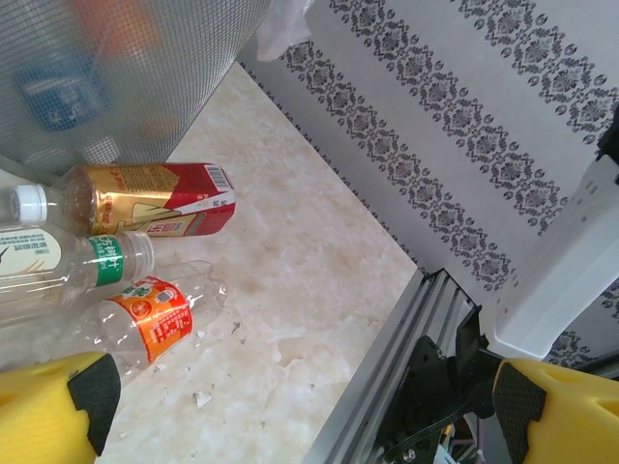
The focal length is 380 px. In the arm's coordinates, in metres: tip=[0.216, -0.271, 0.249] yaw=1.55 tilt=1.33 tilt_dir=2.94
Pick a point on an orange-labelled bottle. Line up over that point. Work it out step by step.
Orange-labelled bottle: at (144, 325)
Spot straight below the gripper: below the picture
Error right in the picture ≈ -0.009 m
Error up in the picture ≈ 0.104 m
Picture right, in the arm's axes = (cos(yaw), sin(yaw)) = (cos(1.55), sin(1.55)) = (0.021, 1.000)
Picture up, in the arm's axes = (-sin(yaw), cos(yaw)) = (-1.000, 0.021)
Move = error right × picture right + error up × picture up = -0.009 × (0.021, 1.000) + 0.104 × (-1.000, 0.021) = (-0.104, -0.007) m
New position = tip + move = (0.216, -0.271) + (-0.104, -0.007) = (0.112, -0.278) m
Length of the move = √((-0.104)² + (-0.007)²) = 0.104 m
Lined up before the move (within 0.02 m)? 0.104 ≥ 0.02, so no
